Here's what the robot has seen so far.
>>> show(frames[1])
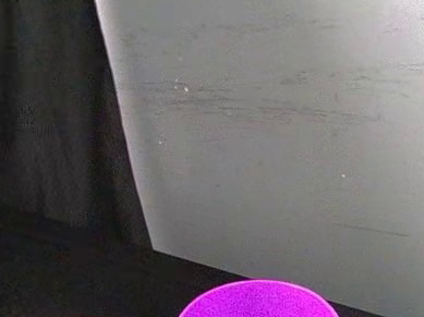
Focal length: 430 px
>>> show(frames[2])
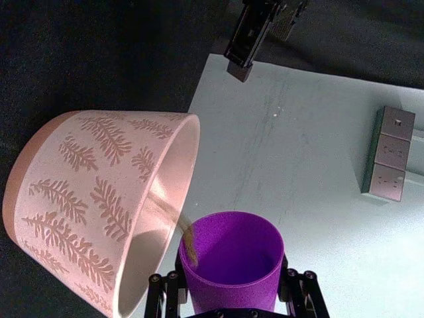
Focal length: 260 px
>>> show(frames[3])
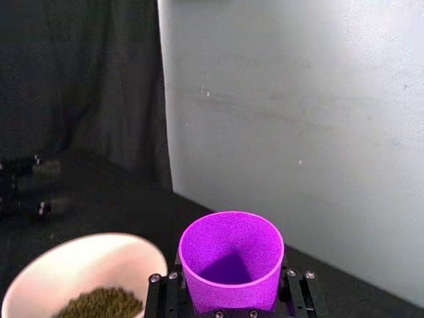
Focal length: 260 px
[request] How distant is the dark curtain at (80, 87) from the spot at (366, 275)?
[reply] 96.9cm.
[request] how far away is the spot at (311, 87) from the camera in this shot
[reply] 63.0cm.
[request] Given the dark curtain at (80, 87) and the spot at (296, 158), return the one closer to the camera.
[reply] The spot at (296, 158).
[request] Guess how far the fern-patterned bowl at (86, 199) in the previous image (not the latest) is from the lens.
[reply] 12.0cm.
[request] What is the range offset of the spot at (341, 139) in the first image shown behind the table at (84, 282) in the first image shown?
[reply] 17.4cm.
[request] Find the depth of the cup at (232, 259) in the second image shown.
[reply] 16.4cm.
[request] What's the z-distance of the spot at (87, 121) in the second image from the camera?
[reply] 14.8cm.
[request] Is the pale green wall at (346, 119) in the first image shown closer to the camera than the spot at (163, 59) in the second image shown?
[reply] Nope.
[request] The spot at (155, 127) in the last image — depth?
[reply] 86.9cm.
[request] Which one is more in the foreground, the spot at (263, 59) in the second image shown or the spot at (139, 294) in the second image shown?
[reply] The spot at (139, 294) in the second image shown.
